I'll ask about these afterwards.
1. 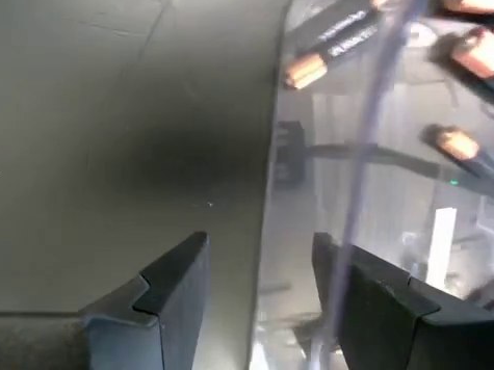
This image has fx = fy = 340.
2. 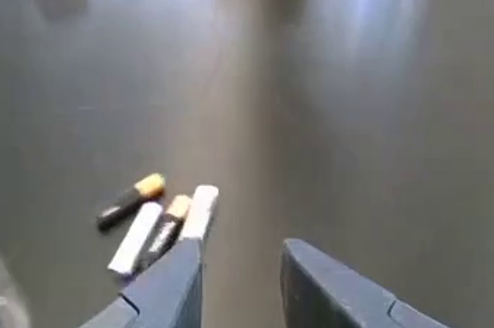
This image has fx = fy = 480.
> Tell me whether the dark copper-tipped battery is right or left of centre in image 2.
left
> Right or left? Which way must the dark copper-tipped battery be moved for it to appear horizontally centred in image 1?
left
